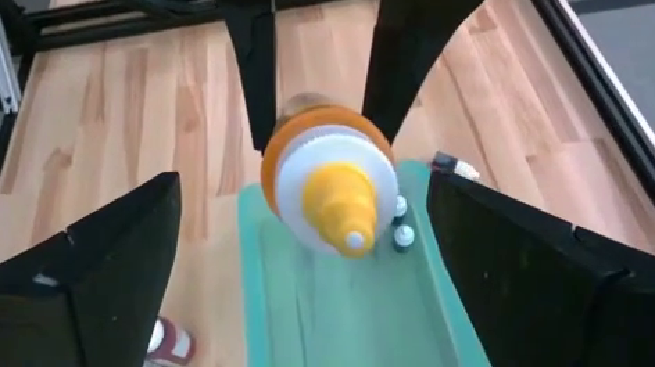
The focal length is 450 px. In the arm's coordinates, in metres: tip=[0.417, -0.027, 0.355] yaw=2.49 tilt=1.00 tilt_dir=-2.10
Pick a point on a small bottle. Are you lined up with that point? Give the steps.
Small bottle: at (171, 345)
Going straight down, the gripper lands at: (315, 195)
Gap right in the picture ≈ -0.156 m
Gap up in the picture ≈ 0.020 m (measured parallel to the ground, though from here the point appears below the landing spot)
Picture right, in the arm's axes = (cos(yaw), sin(yaw)) = (cos(2.49), sin(2.49)) = (-0.795, 0.606)
Picture up, in the arm's axes = (-sin(yaw), cos(yaw)) = (-0.606, -0.795)
Move = gap right × picture right + gap up × picture up = -0.156 × (-0.795, 0.606) + 0.020 × (-0.606, -0.795) = (0.112, -0.110) m
Goal = tip + move = (0.417, -0.027) + (0.112, -0.110) = (0.529, -0.137) m
Distance to move = √(0.112² + (-0.110)²) = 0.157 m
Lined up (within 0.02 m)? 0.157 ≥ 0.02, so no
